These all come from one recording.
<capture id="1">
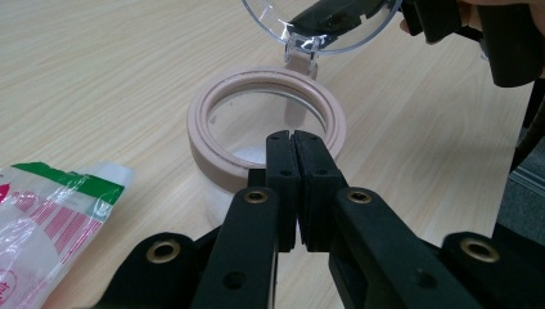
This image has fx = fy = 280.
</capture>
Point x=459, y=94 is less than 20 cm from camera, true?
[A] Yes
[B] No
B

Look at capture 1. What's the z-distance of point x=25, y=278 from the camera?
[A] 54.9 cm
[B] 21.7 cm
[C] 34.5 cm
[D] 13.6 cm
D

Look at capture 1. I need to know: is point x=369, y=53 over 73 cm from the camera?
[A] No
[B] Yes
A

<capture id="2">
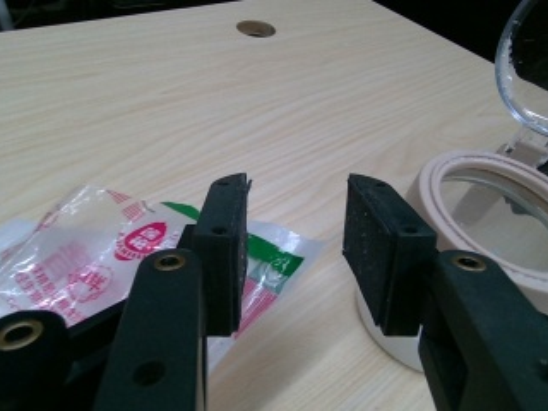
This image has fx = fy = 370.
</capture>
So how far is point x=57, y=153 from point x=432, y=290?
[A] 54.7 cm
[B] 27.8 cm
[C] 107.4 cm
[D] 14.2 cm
B

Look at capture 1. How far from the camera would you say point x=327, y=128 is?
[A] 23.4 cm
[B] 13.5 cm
B

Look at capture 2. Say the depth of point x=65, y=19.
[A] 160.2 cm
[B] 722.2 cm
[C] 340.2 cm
A

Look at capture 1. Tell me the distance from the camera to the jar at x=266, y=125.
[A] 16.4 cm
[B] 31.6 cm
A

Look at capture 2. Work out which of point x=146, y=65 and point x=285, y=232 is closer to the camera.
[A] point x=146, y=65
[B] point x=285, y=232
B

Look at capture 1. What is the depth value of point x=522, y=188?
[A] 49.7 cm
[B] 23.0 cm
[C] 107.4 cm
C

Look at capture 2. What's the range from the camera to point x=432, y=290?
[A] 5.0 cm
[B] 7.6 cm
B

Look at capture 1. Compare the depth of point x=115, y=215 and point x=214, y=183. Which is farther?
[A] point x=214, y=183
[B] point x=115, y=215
B

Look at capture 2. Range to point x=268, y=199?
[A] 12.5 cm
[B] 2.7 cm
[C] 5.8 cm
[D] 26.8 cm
D

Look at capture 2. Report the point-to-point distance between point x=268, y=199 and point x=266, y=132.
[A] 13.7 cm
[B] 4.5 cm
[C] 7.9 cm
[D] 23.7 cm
C

